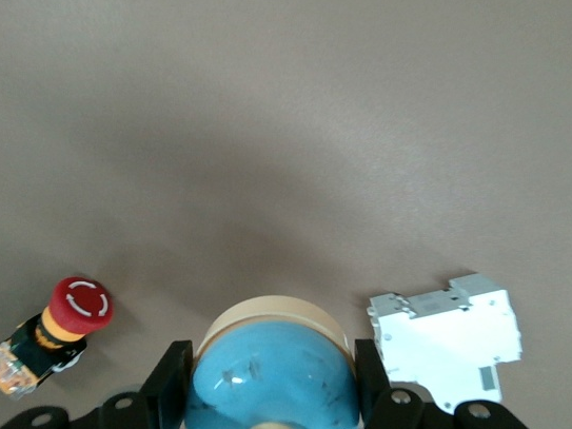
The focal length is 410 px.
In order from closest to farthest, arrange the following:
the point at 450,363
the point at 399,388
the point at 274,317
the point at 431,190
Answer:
the point at 399,388, the point at 274,317, the point at 450,363, the point at 431,190

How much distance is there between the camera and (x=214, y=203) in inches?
10.20

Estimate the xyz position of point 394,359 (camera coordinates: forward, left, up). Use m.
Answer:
(0.231, -0.062, -0.083)

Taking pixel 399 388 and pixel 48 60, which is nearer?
pixel 399 388

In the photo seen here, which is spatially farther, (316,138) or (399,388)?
(316,138)

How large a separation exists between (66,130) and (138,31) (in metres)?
0.076

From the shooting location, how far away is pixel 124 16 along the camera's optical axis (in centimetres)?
24.7

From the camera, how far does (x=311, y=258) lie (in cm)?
26.0

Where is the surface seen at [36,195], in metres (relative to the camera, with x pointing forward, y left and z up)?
(0.265, 0.160, 0.012)

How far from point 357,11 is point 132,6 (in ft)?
0.446

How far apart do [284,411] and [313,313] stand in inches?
1.42

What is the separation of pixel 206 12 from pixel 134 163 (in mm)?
103

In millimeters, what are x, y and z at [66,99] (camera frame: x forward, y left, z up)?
(256, 137, 72)

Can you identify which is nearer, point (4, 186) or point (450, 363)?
point (450, 363)

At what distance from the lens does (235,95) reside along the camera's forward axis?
24.9 centimetres

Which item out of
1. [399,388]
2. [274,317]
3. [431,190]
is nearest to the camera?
[399,388]

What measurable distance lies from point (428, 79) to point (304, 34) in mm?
79

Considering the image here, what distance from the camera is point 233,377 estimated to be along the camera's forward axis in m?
0.123

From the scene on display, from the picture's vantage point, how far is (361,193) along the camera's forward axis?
25.2cm

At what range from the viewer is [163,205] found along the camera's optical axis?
0.261 meters

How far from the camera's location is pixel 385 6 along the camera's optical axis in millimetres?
237

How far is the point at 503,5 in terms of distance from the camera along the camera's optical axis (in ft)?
0.761
